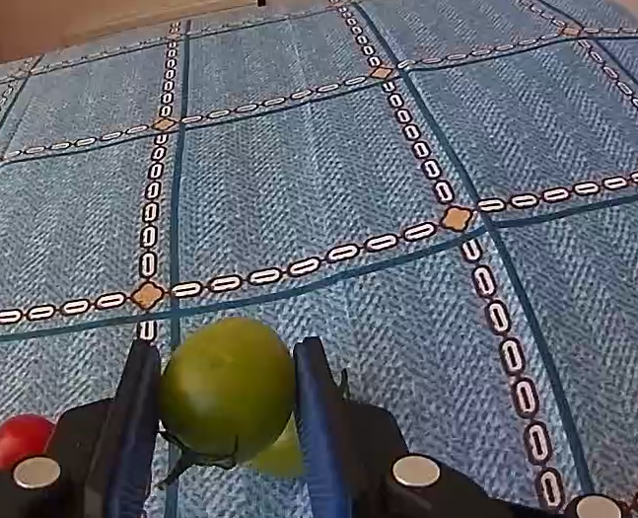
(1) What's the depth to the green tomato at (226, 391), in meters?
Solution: ~0.108 m.
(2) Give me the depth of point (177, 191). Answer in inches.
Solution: ~11.0 in.
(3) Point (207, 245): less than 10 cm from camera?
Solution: No.
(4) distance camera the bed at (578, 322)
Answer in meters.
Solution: ~0.203 m.
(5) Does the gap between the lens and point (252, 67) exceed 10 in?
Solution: Yes.
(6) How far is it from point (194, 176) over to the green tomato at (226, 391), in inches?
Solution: ~7.7 in.
